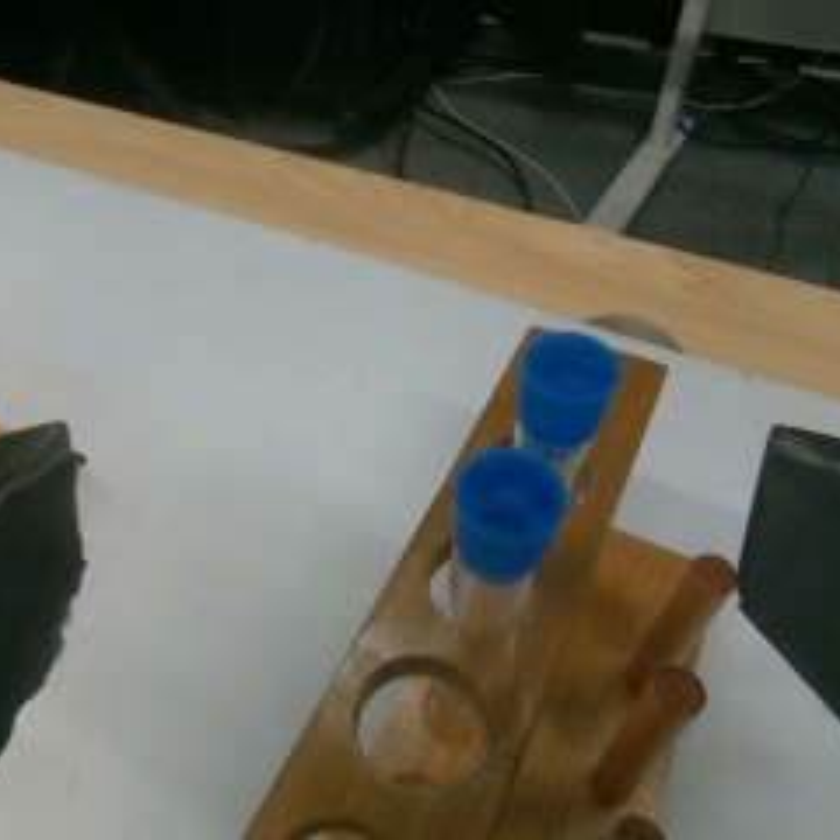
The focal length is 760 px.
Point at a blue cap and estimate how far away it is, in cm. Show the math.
Position in the image: (509, 484)
Edge pixels: (472, 573), (530, 457)
Size in pixels = √((530 − 472)² + (573 − 457)²) = 130 px
Actual size ≈ 2.0 cm
Depth = focal length × actual size / size in pixels = 760 × 2.0 / 130 = 11.7 cm
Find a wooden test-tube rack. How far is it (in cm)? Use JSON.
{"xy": [484, 778], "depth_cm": 12.3}
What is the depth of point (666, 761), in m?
0.185
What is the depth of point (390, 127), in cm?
172.2
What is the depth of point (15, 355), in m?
0.328
